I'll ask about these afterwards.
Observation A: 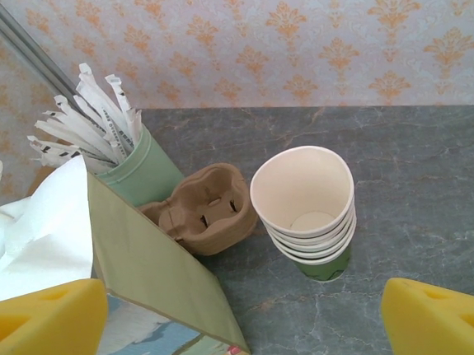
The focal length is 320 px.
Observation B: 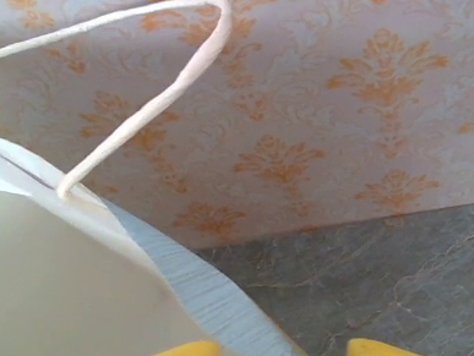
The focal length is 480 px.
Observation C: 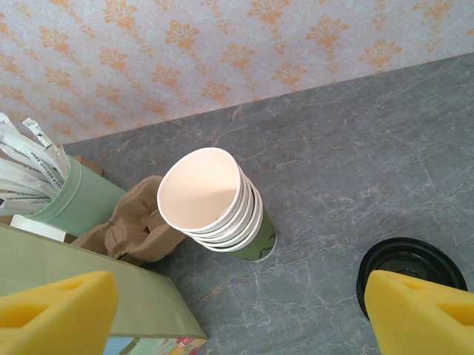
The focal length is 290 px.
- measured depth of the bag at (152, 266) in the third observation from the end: 25.9 cm
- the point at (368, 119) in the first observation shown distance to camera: 51.2 cm
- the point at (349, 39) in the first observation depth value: 45.1 cm
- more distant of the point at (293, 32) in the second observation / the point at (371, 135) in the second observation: the point at (371, 135) in the second observation
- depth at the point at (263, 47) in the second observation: 22.4 cm
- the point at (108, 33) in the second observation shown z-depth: 21.9 cm
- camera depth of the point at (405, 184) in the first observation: 43.0 cm
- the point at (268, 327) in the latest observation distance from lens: 35.4 cm
